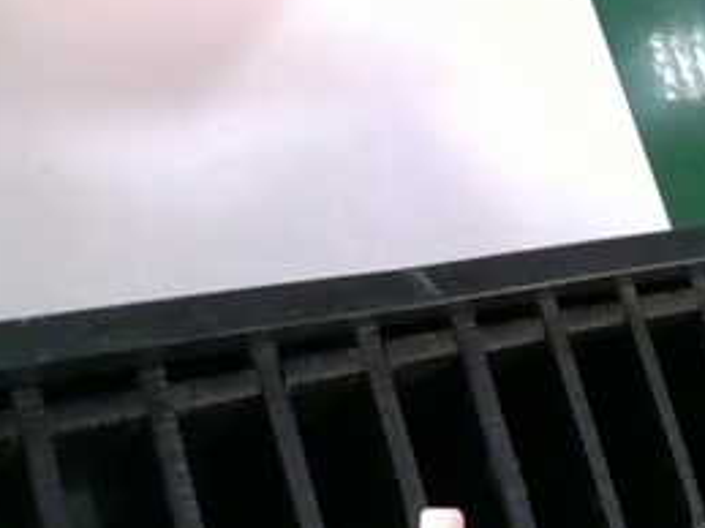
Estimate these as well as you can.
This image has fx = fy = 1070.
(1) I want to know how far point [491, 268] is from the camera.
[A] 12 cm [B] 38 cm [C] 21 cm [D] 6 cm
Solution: [B] 38 cm
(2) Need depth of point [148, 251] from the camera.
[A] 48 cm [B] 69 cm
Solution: [A] 48 cm
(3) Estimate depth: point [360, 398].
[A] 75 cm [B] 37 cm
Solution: [B] 37 cm
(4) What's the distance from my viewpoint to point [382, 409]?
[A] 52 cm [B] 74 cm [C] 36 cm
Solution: [C] 36 cm
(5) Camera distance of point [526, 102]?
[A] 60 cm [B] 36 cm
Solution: [A] 60 cm
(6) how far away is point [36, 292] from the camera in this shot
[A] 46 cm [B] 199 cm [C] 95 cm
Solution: [A] 46 cm
